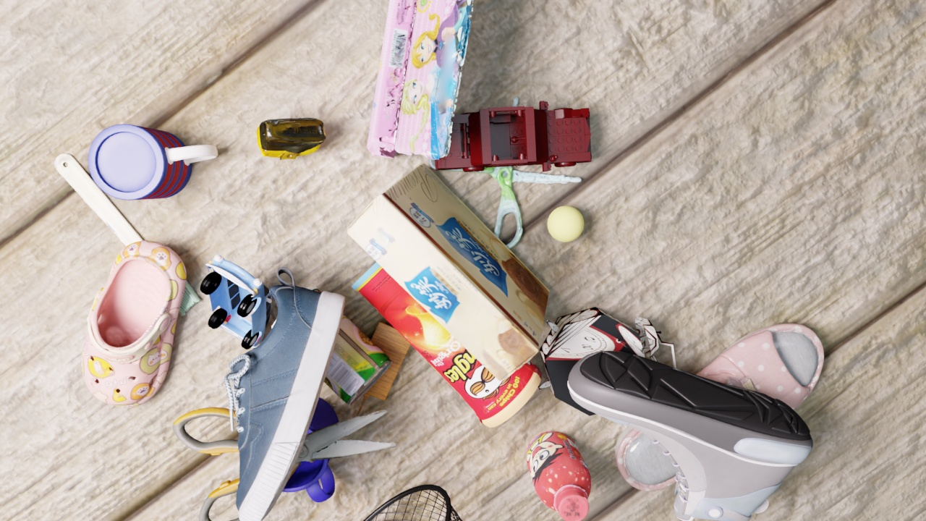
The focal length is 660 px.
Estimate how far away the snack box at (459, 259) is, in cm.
67.4
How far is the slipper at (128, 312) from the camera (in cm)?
70.4
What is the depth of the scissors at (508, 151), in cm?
73.9
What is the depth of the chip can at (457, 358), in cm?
72.0
